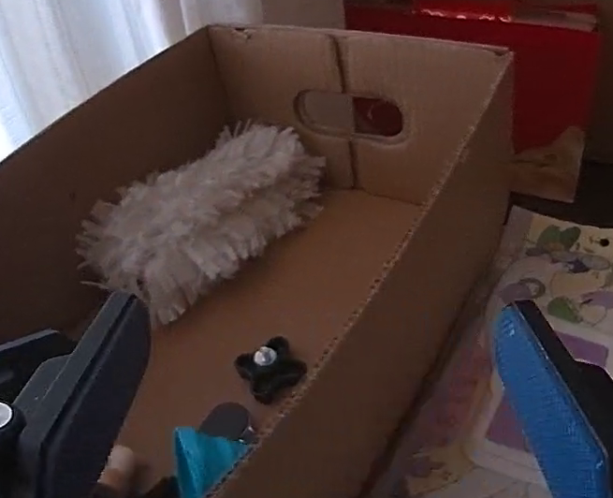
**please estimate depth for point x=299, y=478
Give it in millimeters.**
About 193 mm from the camera.

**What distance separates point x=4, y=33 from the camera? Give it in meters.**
0.374 m from the camera.

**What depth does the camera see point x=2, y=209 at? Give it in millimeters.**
About 325 mm from the camera.

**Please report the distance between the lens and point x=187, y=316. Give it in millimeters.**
It's 387 mm away.

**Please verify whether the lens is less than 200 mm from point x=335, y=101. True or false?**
false

